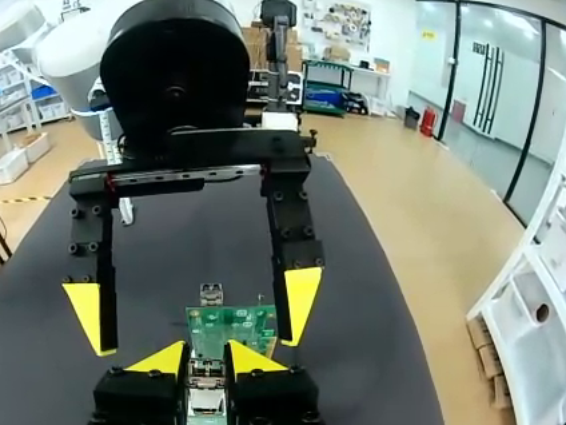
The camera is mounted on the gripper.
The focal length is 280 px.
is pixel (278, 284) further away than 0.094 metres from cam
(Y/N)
Y
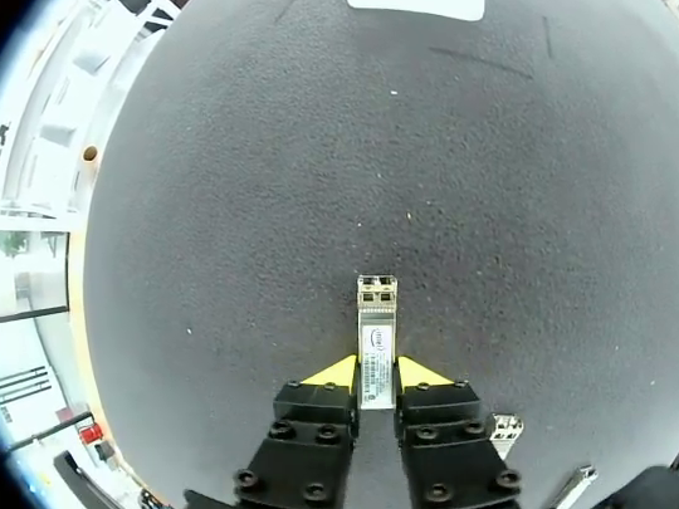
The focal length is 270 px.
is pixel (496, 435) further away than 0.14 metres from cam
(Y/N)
N
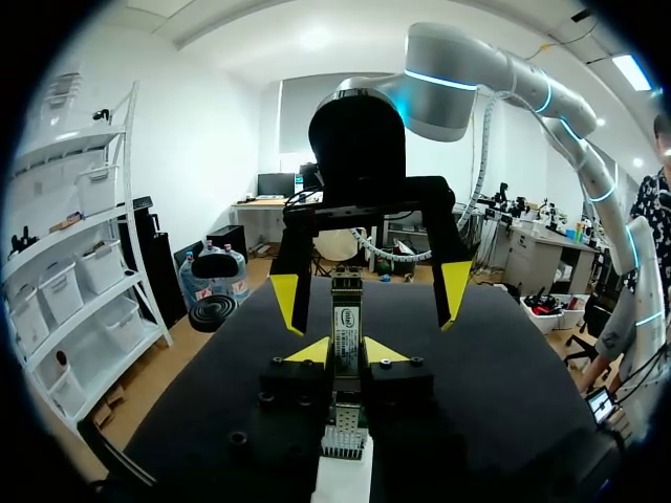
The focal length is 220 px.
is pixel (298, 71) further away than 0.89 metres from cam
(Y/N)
Y
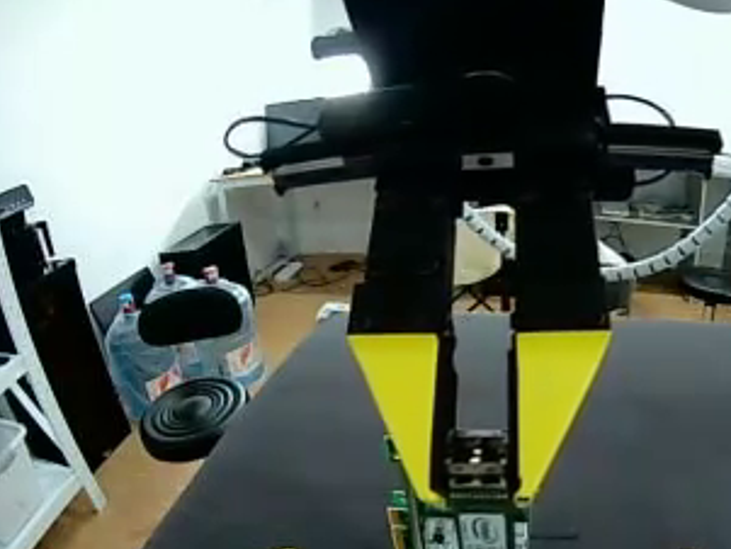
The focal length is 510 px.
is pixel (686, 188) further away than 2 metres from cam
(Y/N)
Y
